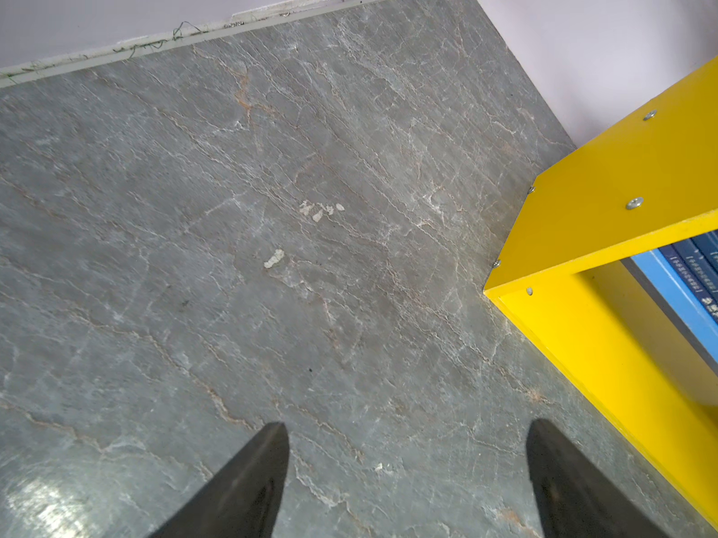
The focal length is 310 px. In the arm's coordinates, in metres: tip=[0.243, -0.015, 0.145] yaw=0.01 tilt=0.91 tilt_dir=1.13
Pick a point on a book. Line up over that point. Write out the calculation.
Book: at (714, 296)
Spot straight below the gripper: (299, 409)
Offset right in the picture ≈ 0.221 m
Offset up in the picture ≈ 0.064 m
Picture right, in the arm's axes = (cos(yaw), sin(yaw)) = (cos(0.01), sin(0.01)) = (1.000, 0.010)
Picture up, in the arm's axes = (-sin(yaw), cos(yaw)) = (-0.010, 1.000)
Move = offset right × picture right + offset up × picture up = 0.221 × (1.000, 0.010) + 0.064 × (-0.010, 1.000) = (0.220, 0.066) m
Target = tip + move = (0.243, -0.015) + (0.220, 0.066) = (0.463, 0.051) m
Distance to move = √(0.220² + 0.066²) = 0.230 m
Lined up before the move (within 0.02 m)? 0.230 ≥ 0.02, so no
